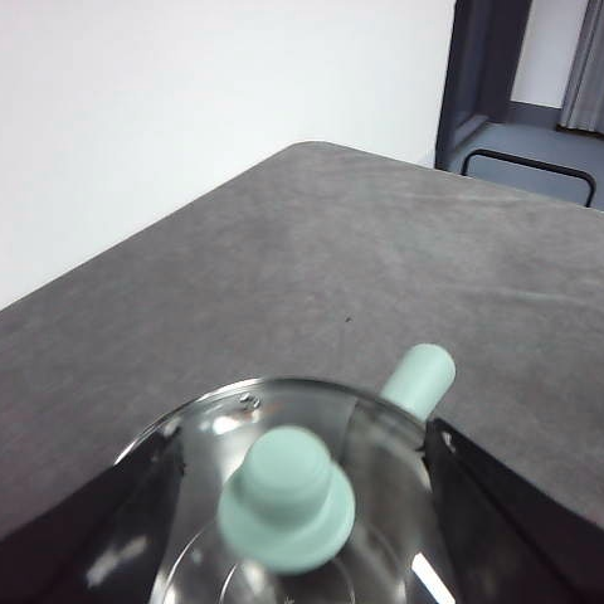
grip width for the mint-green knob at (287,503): 2 inches
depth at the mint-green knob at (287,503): 8 inches
